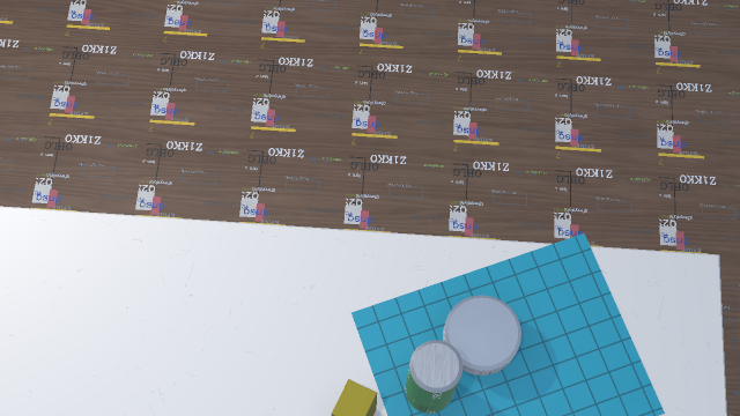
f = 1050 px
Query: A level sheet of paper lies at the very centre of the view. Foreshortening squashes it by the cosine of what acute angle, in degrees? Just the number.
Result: 20
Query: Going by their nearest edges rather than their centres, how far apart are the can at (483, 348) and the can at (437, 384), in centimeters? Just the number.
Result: 1.4
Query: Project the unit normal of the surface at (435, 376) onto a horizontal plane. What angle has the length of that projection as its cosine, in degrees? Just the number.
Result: 90
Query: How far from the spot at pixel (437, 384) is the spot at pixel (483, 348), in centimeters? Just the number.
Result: 12.9
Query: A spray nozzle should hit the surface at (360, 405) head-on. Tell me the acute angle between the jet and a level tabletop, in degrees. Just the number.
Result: 90
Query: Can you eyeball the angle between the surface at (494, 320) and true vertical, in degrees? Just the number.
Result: 90
